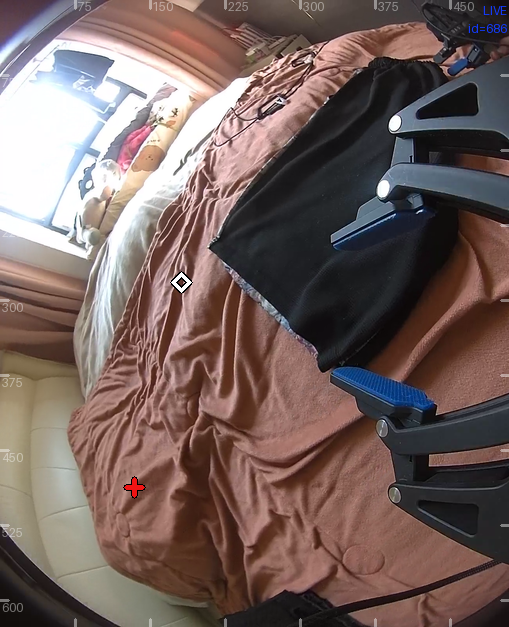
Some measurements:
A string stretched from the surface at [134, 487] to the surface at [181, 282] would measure 42.6 centimeters.
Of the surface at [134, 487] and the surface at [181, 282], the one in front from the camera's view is the surface at [134, 487].
